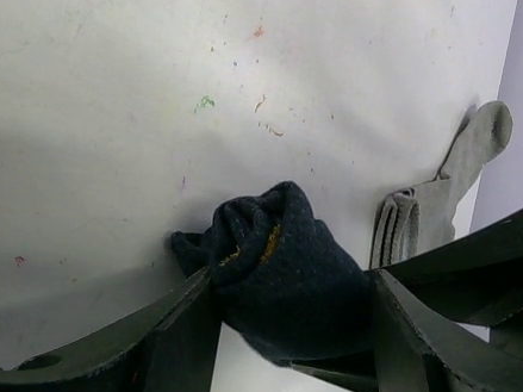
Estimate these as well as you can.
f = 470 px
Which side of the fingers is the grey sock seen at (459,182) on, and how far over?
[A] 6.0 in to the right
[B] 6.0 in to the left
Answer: A
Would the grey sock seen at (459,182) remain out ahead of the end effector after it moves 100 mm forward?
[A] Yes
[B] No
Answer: A
